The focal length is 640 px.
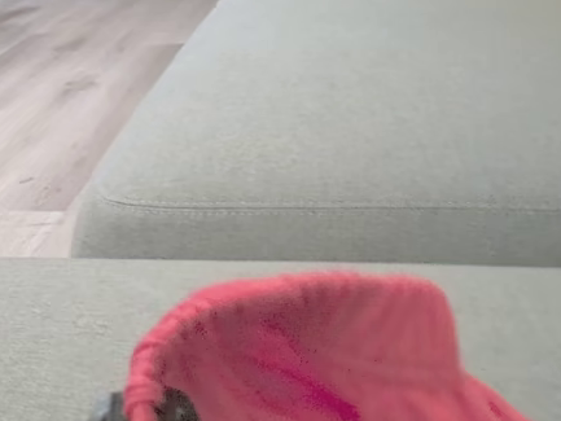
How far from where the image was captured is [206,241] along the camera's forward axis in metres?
0.51

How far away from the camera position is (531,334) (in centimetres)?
31.1

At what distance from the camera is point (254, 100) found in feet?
2.07

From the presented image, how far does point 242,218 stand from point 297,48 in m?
0.30

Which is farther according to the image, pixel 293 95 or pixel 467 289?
pixel 293 95

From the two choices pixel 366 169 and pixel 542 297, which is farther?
pixel 366 169

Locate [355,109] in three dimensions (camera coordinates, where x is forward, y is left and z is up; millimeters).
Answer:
(599, -59, 81)

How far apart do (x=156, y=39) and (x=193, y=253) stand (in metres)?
1.97

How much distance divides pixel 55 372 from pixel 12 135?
58.76 inches

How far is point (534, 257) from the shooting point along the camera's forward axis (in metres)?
0.50

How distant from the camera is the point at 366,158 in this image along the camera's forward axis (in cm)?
54.0

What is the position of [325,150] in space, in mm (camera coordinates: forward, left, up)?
(550, -33, 45)

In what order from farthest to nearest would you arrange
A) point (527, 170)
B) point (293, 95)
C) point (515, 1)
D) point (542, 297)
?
point (515, 1), point (293, 95), point (527, 170), point (542, 297)

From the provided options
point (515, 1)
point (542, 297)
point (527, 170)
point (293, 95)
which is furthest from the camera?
point (515, 1)

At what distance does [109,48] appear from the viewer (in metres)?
2.31

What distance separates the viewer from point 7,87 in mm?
1979

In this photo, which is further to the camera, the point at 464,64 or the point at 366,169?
the point at 464,64

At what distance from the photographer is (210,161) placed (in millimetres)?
552

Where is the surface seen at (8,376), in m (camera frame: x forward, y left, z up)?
(0.263, 0.120, -0.071)

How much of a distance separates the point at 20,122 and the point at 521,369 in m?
1.65

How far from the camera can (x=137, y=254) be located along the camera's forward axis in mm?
522

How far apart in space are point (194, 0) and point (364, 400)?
9.464 ft

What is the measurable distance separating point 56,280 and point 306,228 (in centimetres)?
21.5
